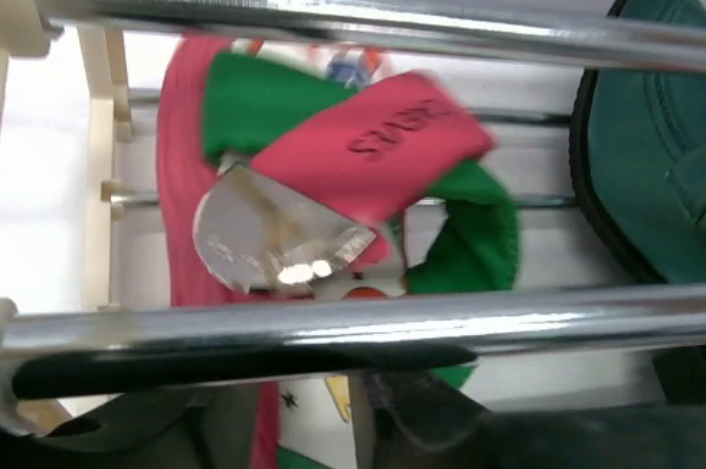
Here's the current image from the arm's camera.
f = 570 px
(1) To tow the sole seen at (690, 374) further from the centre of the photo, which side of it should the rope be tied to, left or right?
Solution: right
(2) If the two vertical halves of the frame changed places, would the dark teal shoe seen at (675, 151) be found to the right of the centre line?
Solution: no
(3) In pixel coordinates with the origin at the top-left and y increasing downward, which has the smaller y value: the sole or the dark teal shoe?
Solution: the dark teal shoe
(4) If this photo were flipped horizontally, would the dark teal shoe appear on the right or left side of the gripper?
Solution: left
